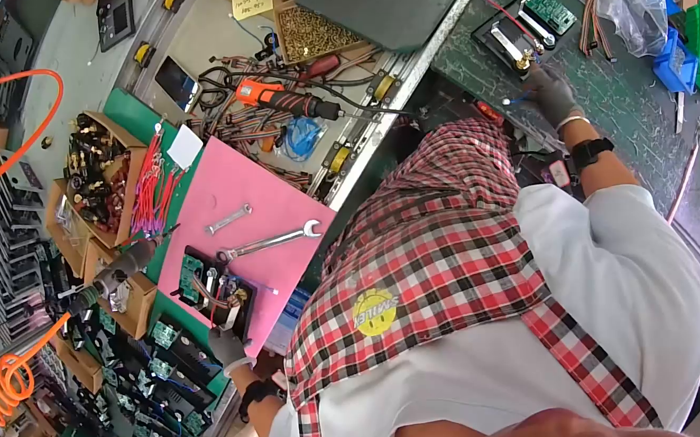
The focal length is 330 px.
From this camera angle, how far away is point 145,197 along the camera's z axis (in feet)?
1.994

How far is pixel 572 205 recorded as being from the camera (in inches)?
9.57

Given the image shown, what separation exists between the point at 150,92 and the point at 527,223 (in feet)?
2.704

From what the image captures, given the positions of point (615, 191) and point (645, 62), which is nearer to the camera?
point (615, 191)

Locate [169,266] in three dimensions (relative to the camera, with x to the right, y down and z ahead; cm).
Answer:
(-40.1, 11.6, 63.7)

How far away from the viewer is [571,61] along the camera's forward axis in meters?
0.463

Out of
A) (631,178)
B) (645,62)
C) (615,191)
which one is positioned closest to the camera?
(615,191)

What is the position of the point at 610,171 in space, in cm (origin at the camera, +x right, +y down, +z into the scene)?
(33.3, -5.2, 31.7)

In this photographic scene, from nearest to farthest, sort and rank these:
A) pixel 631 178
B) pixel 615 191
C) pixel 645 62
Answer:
pixel 615 191 → pixel 631 178 → pixel 645 62

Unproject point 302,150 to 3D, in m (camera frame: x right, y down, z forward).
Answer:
(-0.095, -0.134, 0.631)

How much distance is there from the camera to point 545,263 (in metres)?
0.189

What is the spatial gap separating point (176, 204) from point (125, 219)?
5.36 inches

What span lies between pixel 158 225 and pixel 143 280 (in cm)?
16.4

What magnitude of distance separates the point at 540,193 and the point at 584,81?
44.5 centimetres

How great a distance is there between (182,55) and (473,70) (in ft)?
2.121

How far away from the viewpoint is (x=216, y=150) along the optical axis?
1.886 ft

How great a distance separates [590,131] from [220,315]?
0.732 m

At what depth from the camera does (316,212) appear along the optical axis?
0.579 meters

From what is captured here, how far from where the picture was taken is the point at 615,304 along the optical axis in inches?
5.72

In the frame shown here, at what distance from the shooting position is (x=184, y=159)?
1.917 feet

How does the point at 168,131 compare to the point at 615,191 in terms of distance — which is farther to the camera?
the point at 168,131

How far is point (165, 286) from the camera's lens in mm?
643
